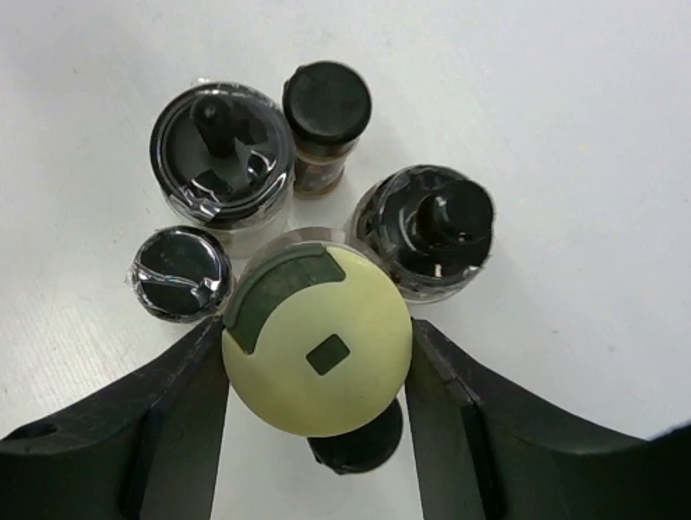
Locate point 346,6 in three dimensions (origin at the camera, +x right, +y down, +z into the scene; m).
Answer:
(0.001, -0.170, 0.365)

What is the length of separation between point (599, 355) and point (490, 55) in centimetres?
21.0

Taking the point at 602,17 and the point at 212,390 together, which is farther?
the point at 602,17

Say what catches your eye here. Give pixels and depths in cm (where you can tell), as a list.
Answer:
- pale yellow cap (317, 358): 13.1 cm
- dark cap (362, 442)

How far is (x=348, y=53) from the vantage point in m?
0.360

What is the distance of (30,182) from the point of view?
1.048 ft

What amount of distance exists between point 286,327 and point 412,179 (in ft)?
0.414

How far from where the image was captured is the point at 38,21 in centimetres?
33.4

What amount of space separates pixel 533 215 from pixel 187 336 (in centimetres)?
28.9

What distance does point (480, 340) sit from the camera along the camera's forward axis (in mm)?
346

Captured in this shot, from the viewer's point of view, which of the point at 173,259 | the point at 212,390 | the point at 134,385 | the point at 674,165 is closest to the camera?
the point at 134,385

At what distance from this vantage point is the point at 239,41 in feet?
1.152

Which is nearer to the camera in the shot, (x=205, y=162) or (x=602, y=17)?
(x=205, y=162)

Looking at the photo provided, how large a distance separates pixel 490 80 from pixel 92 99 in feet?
0.850

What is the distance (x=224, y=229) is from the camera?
23.6cm

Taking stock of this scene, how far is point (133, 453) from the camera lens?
0.073m

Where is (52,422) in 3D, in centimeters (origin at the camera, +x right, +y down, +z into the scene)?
(-4.2, 2.3, 7.7)

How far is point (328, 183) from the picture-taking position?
1.059ft
